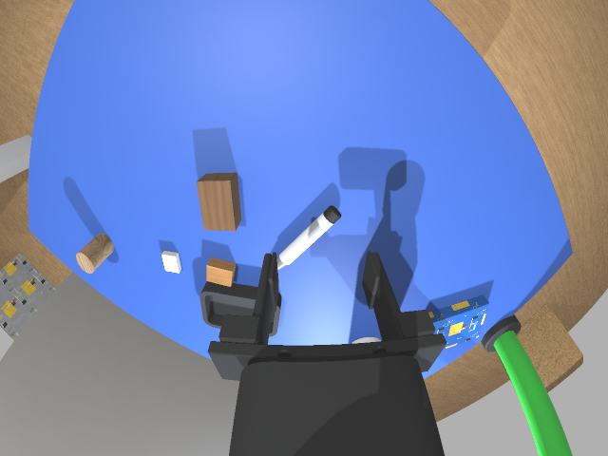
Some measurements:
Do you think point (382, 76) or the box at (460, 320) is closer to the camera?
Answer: Point (382, 76).
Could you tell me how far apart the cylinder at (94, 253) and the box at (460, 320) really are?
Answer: 20.7 in.
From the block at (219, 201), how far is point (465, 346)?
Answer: 19.5 in.
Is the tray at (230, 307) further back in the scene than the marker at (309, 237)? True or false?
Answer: True.
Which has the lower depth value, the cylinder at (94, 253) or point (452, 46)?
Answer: Point (452, 46).
